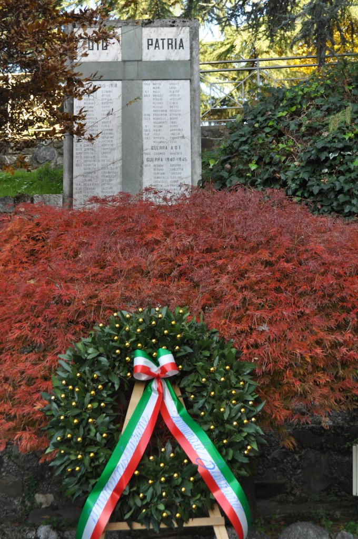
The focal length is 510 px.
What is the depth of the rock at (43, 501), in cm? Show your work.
Edge pixels: (34, 500), (54, 500)
Physical size ≈ 12.9 cm
Size in the image = 54 - 34 = 20 px
Depth = focal length * physical size / size in the image = 510 * 12.9 / 20 = 328.9 cm
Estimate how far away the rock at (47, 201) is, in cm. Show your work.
Edge pixels: (33, 200), (62, 200)
Physical size ≈ 34.5 cm
Size in the image = 62 - 33 = 29 px
Depth = focal length * physical size / size in the image = 510 * 34.5 / 29 = 606.7 cm
